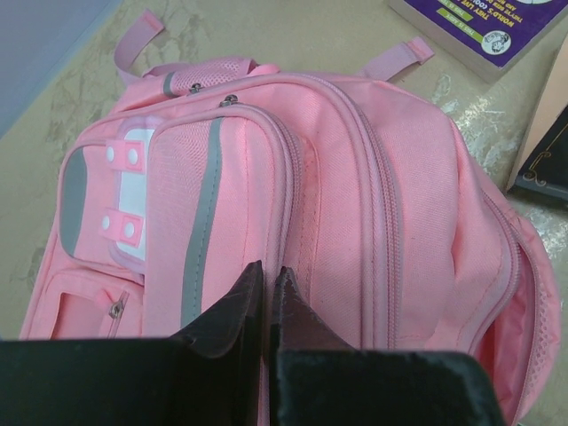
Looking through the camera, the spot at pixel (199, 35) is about 40.2 centimetres away.
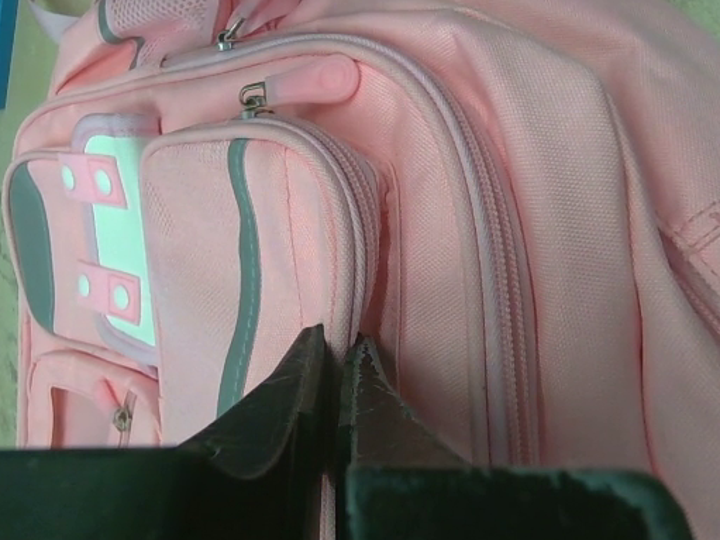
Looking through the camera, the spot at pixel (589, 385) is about 13.2 centimetres away.
